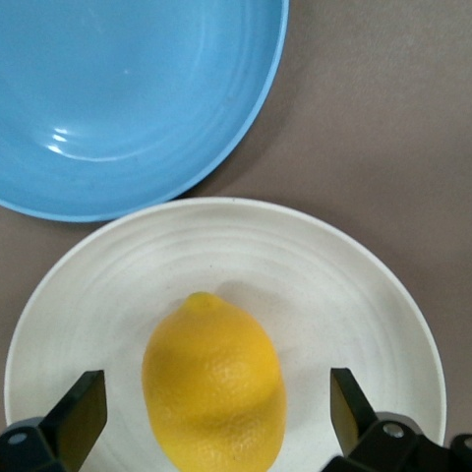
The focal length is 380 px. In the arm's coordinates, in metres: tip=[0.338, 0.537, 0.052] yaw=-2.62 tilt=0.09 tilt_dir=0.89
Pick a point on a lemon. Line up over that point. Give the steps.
Lemon: pixel (213, 384)
Where the gripper would land: (218, 376)
Gap right in the picture ~ 0.000 m
Gap up in the picture ~ 0.001 m
Picture right, in the arm's axes = (cos(yaw), sin(yaw)) = (cos(-2.62), sin(-2.62)) = (-0.867, -0.498)
Picture up, in the arm's axes = (-sin(yaw), cos(yaw)) = (0.498, -0.867)
Move = gap right * picture right + gap up * picture up = 0.000 * (-0.867, -0.498) + 0.001 * (0.498, -0.867) = (0.000, -0.001) m
New position = tip + move = (0.338, 0.537) + (0.000, -0.001) = (0.338, 0.536) m
Length of the move = sqrt(0.000**2 + (-0.001)**2) = 0.001 m
Lined up before moving (within 0.02 m)? 0.001 < 0.02, so yes
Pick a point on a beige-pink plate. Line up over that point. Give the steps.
Beige-pink plate: pixel (349, 296)
Where the gripper would land: (218, 376)
Gap right in the picture ~ 0.062 m
Gap up in the picture ~ 0.024 m
Picture right, in the arm's axes = (cos(yaw), sin(yaw)) = (cos(-2.62), sin(-2.62)) = (-0.867, -0.498)
Picture up, in the arm's axes = (-sin(yaw), cos(yaw)) = (0.498, -0.867)
Move = gap right * picture right + gap up * picture up = 0.062 * (-0.867, -0.498) + 0.024 * (0.498, -0.867) = (-0.042, -0.052) m
New position = tip + move = (0.338, 0.537) + (-0.042, -0.052) = (0.296, 0.485) m
Length of the move = sqrt((-0.042)**2 + (-0.052)**2) = 0.067 m
Lined up before moving (within 0.02 m)? 0.067 >= 0.02, so no
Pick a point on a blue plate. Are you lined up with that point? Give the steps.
Blue plate: pixel (104, 98)
Where the gripper would land: (218, 376)
Gap right in the picture ~ -0.063 m
Gap up in the picture ~ 0.126 m
Picture right, in the arm's axes = (cos(yaw), sin(yaw)) = (cos(-2.62), sin(-2.62)) = (-0.867, -0.498)
Picture up, in the arm's axes = (-sin(yaw), cos(yaw)) = (0.498, -0.867)
Move = gap right * picture right + gap up * picture up = -0.063 * (-0.867, -0.498) + 0.126 * (0.498, -0.867) = (0.117, -0.078) m
New position = tip + move = (0.338, 0.537) + (0.117, -0.078) = (0.455, 0.459) m
Length of the move = sqrt(0.117**2 + (-0.078)**2) = 0.141 m
Lined up (within 0.02 m)? 0.141 >= 0.02, so no
